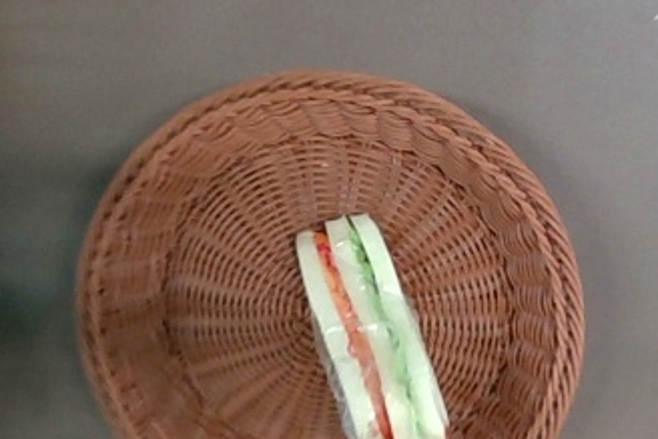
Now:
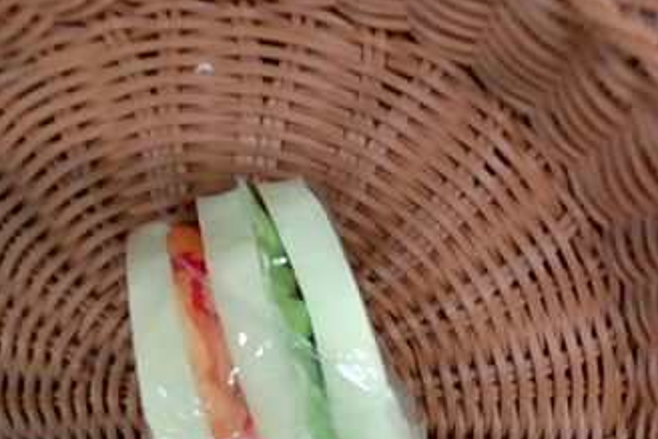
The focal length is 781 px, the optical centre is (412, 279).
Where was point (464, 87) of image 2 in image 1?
[434, 173]
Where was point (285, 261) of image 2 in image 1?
[362, 247]
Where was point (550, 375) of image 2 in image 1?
[473, 298]
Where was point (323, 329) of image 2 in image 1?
[378, 273]
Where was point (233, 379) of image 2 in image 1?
[344, 292]
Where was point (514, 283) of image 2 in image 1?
[456, 257]
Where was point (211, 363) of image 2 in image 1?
[335, 285]
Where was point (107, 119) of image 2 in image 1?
[283, 186]
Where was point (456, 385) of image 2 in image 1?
[431, 301]
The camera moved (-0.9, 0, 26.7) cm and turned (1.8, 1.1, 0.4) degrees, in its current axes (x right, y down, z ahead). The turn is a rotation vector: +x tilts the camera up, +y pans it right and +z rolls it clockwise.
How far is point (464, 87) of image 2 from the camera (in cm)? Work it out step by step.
Match in image 1: (434, 173)
Lens distortion: small
Corrected for the turn = (434, 173) rotated by (-1.8, -1.1, -0.4) degrees = (418, 198)
Shift in y = 198 - 87 = 111 px
Pixels from centre = 198 - 279 = -81 px
Depth = (focal length * move down - pixels from centre * move ahead) / shift = (781 * 0 - (-81) * 26.7) / 111 = (0 - (-2162.7)) / 111 = 2162.7 / 111 = 19.5 cm
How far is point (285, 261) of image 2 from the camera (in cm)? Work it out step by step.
Match in image 1: (362, 247)
Lens distortion: small
Corrected for the turn = (362, 247) rotated by (-1.8, -1.1, -0.4) degrees = (347, 272)
Shift in x = 347 - 285 = 62 px
Pixels from centre = 347 - 412 = -65 px
Depth = (focal length * move right - pixels from centre * move ahead) / shift = (781 * (-0.9) - (-65) * 26.7) / 62 = (-702.9 - (-1735.5)) / 62 = 1032.6 / 62 = 16.7 cm
